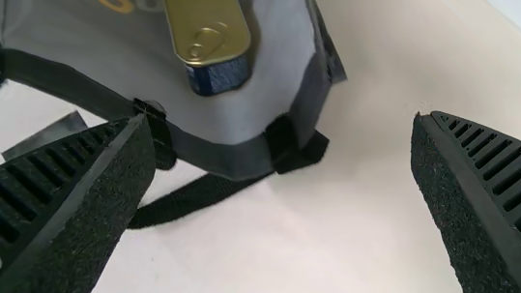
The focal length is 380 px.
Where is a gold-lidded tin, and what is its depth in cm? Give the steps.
Pixel: (211, 37)
Endpoints: (173, 40), (245, 20)
Apparent size = √((245 − 173)² + (40 − 20)²) = 75 px
Physical size ≈ 5.6 cm
Distance = focal length × physical size ÷ apparent size = 380 × 5.6 ÷ 75 = 28.4 cm
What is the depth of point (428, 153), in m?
0.10
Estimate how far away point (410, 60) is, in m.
0.35
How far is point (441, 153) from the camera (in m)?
0.09
